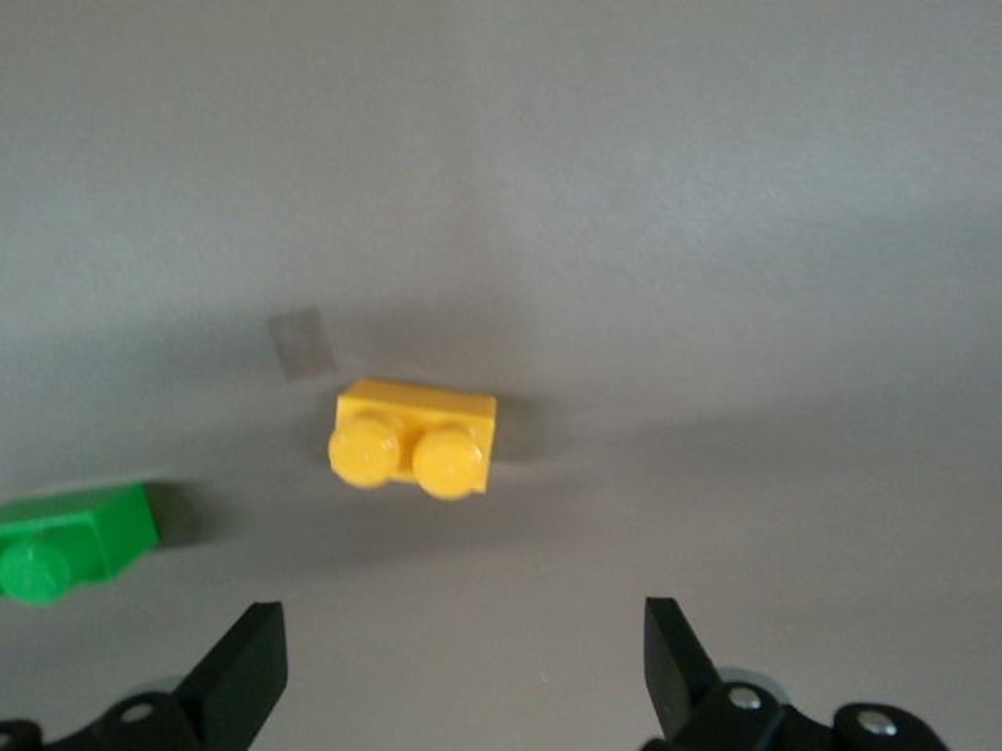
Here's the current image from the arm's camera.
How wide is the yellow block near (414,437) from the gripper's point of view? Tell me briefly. The breadth of the yellow block near (414,437) is about 6.1 cm.
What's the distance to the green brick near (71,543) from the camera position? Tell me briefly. The depth of the green brick near (71,543) is 23.3 cm.
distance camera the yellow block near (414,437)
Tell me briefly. Relative to the camera, the yellow block near (414,437) sits at a depth of 24.0 cm.
